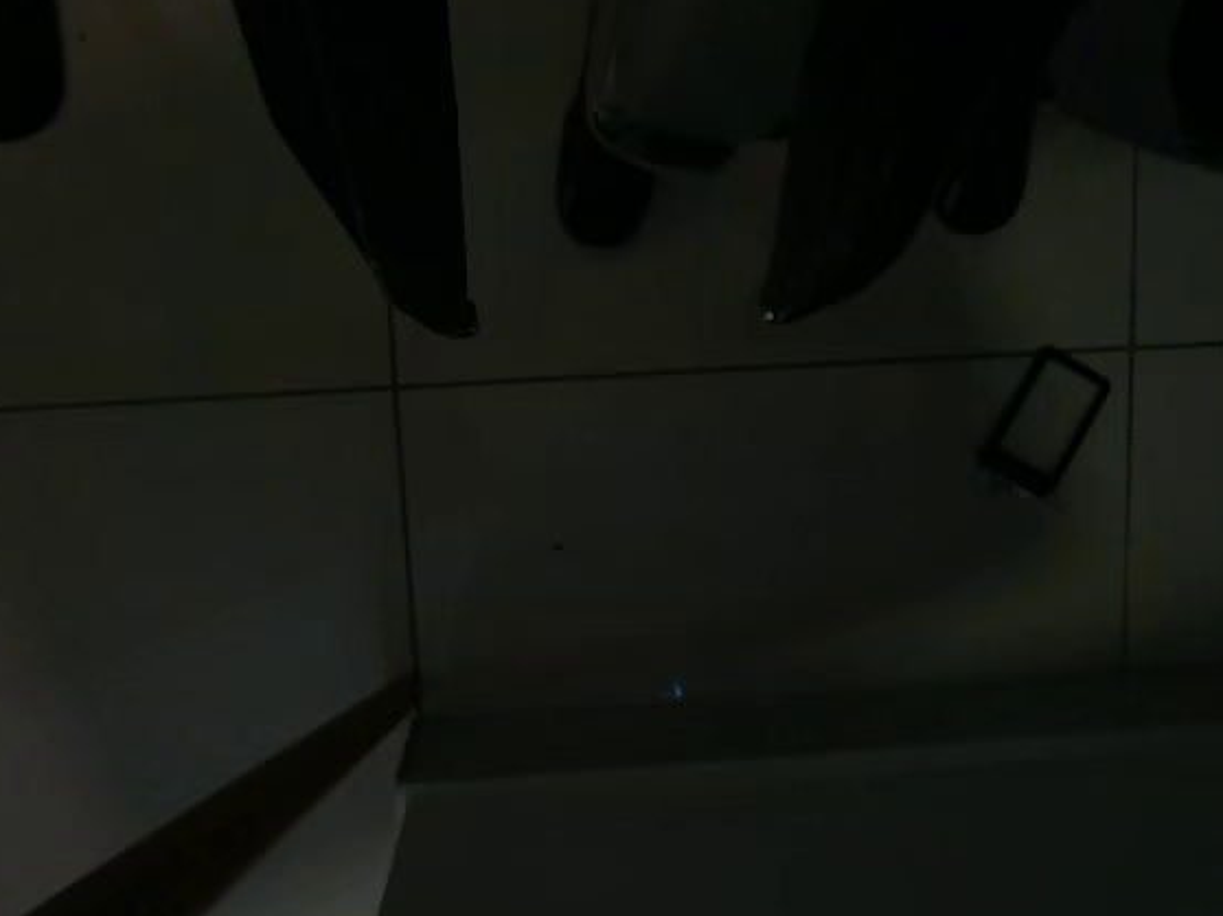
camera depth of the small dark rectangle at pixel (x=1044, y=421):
0.694 metres.
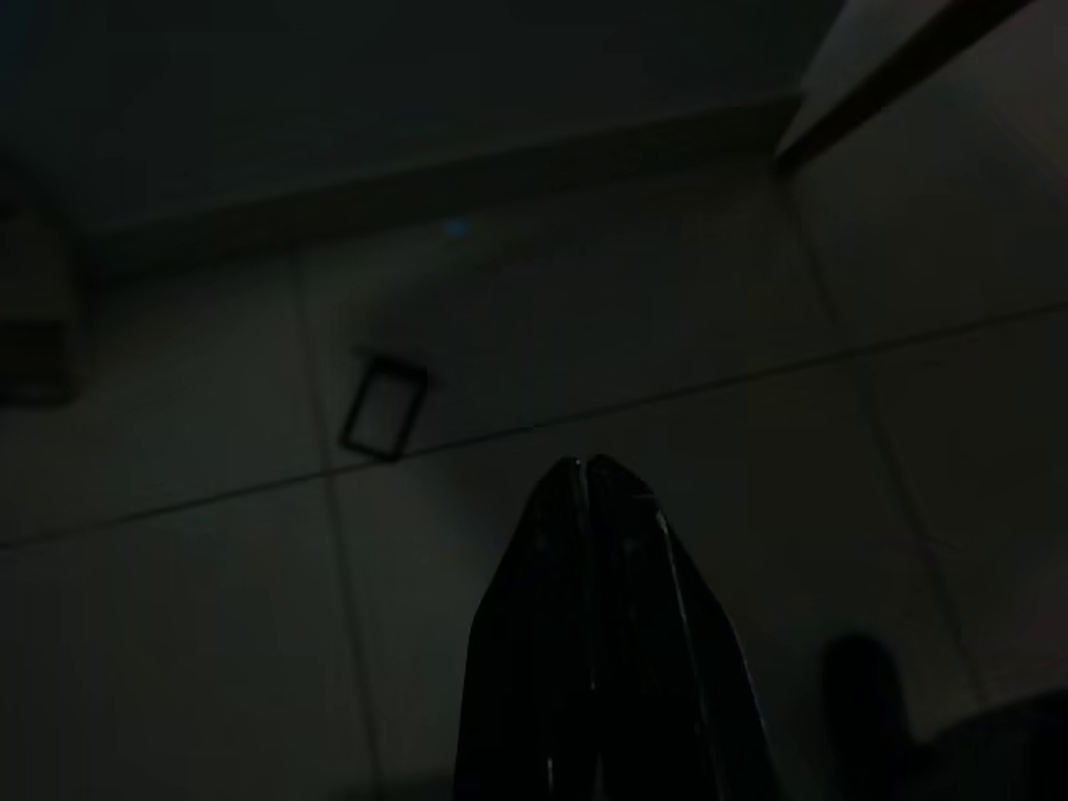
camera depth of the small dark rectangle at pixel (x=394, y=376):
0.734 metres.
